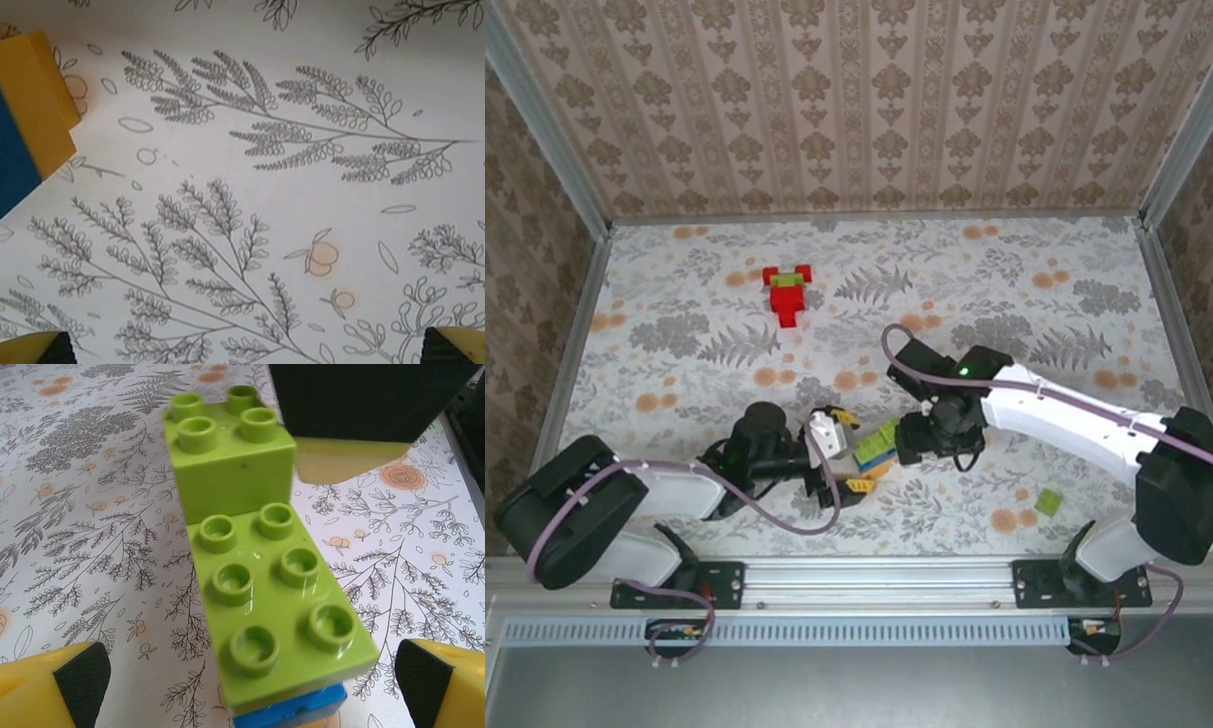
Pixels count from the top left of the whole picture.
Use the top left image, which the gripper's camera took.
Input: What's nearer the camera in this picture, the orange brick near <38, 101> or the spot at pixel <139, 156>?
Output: the orange brick near <38, 101>
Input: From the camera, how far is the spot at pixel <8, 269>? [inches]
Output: 7.9 in
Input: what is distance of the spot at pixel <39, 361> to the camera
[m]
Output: 0.081 m
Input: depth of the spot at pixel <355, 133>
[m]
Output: 0.164 m
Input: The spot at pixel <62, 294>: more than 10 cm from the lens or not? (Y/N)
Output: Y
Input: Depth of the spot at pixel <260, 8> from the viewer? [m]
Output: 0.152 m
